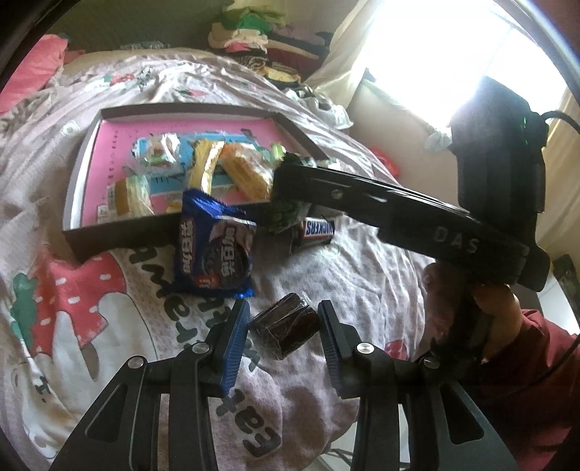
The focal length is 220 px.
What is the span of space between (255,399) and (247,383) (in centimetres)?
1.2

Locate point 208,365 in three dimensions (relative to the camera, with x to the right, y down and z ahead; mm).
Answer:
(-29, 44, 72)

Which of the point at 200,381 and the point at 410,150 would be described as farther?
the point at 410,150

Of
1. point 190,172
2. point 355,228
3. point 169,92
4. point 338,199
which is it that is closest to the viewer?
point 338,199

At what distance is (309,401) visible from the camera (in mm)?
129

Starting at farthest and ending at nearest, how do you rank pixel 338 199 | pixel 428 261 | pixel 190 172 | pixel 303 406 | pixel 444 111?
pixel 444 111
pixel 428 261
pixel 190 172
pixel 303 406
pixel 338 199

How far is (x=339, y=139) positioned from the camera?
438 mm

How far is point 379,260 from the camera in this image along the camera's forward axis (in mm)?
246

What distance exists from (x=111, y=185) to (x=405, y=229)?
0.636 feet

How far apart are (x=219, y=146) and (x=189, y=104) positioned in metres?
0.14

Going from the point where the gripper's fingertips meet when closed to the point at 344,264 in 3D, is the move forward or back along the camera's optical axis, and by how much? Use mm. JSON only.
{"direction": "forward", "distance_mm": 97}

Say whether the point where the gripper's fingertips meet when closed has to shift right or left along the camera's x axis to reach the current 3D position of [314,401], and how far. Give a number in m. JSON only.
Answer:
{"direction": "right", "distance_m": 0.020}

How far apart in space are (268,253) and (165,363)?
0.14 metres

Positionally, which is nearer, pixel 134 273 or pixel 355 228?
pixel 134 273

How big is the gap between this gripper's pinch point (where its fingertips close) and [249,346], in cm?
4.3

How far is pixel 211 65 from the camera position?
604 mm

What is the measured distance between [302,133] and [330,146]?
89 mm

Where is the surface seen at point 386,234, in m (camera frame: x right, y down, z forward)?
(0.037, -0.005, 0.076)

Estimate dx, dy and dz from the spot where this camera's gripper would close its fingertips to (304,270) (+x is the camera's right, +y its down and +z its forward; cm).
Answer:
(1.7, -1.5, 7.1)

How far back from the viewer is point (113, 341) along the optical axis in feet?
0.32

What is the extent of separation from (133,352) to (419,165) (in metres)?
1.71

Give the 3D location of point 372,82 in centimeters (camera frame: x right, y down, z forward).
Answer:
(72.3, -138.1, 138.2)

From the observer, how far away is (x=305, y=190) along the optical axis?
0.377ft

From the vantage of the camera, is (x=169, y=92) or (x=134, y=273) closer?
(x=134, y=273)

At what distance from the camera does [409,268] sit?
26.9 centimetres

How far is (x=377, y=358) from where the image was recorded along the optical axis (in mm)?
71

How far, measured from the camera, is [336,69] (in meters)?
1.29
